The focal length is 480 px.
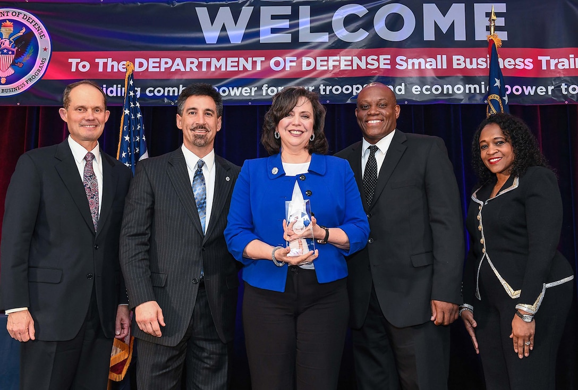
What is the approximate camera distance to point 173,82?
12.7 feet

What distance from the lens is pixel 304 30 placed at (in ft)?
12.7

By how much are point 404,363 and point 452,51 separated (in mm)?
2516

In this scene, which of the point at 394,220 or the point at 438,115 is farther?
the point at 438,115

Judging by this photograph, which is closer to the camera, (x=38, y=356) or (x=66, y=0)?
(x=38, y=356)

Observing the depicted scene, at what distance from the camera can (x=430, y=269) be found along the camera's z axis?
2.34 meters

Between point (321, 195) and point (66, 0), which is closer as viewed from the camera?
point (321, 195)

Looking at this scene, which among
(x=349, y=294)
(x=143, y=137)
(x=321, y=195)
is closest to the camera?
(x=321, y=195)

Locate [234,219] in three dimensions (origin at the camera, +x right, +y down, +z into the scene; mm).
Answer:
(-242, 109, 2111)

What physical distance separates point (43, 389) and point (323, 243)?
143cm

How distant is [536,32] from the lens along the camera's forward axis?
3.76m

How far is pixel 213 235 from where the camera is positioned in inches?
89.6

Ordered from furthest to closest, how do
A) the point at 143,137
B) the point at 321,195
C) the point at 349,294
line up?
the point at 143,137
the point at 349,294
the point at 321,195

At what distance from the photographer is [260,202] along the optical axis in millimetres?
2076

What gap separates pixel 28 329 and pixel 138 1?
9.50 ft

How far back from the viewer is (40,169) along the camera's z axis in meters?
2.30

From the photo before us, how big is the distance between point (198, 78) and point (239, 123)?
62cm

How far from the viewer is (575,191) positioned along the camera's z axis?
13.4 feet

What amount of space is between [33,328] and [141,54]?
96.8 inches

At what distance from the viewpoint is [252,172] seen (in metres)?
2.17

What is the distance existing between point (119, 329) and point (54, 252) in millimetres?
538

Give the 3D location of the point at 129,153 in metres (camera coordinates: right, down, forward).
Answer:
(-1.21, -0.32, 3.64)

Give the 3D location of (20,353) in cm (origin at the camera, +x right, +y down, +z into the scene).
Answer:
(-124, 73, 222)
